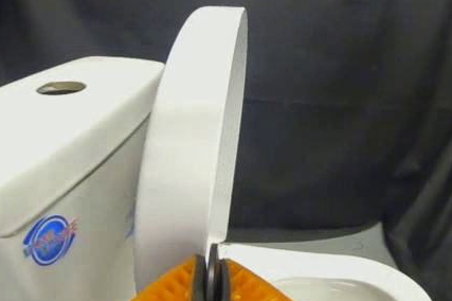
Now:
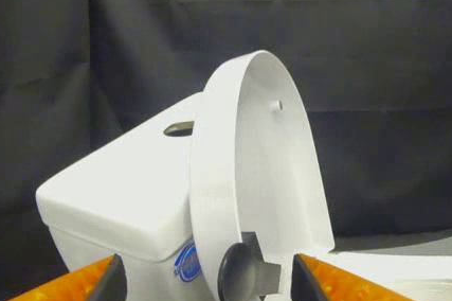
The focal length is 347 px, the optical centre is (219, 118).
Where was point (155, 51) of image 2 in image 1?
[58, 17]
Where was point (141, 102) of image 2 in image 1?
[33, 66]
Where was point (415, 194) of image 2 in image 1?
[309, 190]
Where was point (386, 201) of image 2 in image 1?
[279, 195]
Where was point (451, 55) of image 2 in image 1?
[362, 55]
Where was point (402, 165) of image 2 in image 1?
[297, 160]
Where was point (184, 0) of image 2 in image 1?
out of view
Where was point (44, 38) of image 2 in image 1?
out of view
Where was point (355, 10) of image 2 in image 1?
out of view
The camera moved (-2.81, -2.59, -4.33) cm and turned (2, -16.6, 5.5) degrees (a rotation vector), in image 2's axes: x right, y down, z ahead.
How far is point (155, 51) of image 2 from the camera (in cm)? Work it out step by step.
In image 1: (58, 17)
Lens distortion: too large to triangulate
Depth ≈ 110.3 cm
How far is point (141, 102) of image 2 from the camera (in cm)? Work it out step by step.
In image 1: (33, 66)
Lens distortion: too large to triangulate
Depth ≈ 113.5 cm
